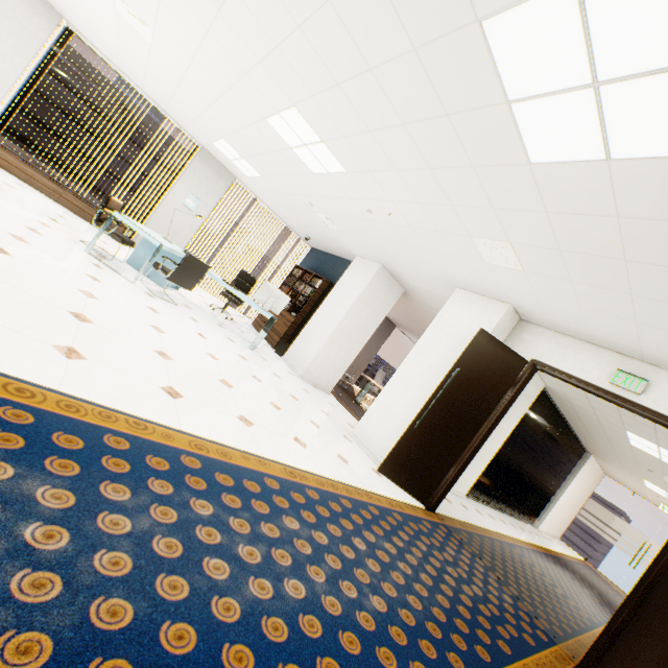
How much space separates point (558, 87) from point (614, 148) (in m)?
0.49

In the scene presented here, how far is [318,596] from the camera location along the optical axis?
5.74 ft

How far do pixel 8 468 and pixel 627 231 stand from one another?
12.3 ft

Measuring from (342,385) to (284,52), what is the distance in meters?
9.11

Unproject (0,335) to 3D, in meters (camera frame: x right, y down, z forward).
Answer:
(-1.96, 0.01, 1.97)

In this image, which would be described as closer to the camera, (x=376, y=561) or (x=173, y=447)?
(x=173, y=447)

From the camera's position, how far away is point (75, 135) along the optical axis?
1887 inches

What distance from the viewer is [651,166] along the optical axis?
190 cm

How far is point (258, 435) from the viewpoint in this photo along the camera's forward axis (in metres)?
3.09

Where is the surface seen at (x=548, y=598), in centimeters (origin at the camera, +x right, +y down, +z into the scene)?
(289, 357, 451)

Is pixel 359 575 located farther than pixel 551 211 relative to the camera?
No

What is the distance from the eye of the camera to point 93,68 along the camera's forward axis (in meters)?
46.4

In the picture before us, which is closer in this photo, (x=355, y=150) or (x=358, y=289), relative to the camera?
(x=355, y=150)

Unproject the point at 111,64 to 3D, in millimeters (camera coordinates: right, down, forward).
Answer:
(-4686, -5674, 7023)

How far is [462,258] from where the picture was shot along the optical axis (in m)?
4.44

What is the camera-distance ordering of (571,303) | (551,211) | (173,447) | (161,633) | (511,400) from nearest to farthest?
(161,633)
(173,447)
(551,211)
(571,303)
(511,400)

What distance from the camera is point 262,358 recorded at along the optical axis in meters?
6.41

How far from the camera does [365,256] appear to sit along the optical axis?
24.3 feet

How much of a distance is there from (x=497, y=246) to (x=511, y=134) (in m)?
1.53

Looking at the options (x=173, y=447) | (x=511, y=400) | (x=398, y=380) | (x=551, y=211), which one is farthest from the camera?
(x=398, y=380)

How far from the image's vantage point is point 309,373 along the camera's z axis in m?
7.22

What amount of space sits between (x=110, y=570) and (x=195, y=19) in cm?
485

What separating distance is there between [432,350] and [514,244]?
219 cm
